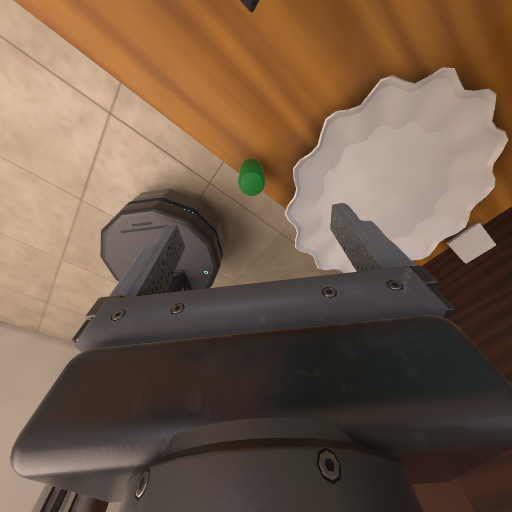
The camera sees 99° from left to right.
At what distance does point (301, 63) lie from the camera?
0.232 meters

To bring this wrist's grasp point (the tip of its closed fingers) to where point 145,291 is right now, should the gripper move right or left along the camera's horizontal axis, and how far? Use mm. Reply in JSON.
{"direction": "left", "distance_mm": 54}

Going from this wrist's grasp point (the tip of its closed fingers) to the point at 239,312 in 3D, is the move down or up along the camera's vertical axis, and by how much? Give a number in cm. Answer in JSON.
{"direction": "down", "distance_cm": 4.0}

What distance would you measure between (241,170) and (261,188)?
3.4cm

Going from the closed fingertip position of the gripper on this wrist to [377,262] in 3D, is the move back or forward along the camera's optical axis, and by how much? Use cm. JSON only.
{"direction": "back", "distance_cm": 6.3}

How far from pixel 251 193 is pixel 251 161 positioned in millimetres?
48

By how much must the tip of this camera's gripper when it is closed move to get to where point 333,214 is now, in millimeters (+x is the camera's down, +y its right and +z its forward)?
(-7, 55, -11)

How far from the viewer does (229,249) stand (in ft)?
4.134

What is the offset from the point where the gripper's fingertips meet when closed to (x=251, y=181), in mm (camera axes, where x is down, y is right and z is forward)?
(-62, -4, 86)

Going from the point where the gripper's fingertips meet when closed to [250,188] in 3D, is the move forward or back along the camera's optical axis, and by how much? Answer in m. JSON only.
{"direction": "forward", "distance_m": 0.090}

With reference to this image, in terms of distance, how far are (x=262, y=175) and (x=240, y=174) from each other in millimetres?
25

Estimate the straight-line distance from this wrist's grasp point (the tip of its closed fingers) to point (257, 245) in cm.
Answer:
108.7

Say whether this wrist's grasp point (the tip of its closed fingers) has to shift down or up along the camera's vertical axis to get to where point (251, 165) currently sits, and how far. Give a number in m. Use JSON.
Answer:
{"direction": "up", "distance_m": 0.084}

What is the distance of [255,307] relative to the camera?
0.070 m

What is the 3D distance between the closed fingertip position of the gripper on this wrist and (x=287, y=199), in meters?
0.175

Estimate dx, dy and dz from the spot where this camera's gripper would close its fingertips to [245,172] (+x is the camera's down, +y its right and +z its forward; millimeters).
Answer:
(-72, -11, 83)

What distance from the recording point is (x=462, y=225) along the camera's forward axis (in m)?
0.330

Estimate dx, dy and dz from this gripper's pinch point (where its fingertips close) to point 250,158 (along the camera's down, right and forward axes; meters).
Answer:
(-0.105, -0.006, 0.124)

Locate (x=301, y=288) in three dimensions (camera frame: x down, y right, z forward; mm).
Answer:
(11, 15, 74)

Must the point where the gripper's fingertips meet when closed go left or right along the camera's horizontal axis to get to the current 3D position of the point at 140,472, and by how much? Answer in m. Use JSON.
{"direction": "left", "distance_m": 0.021}
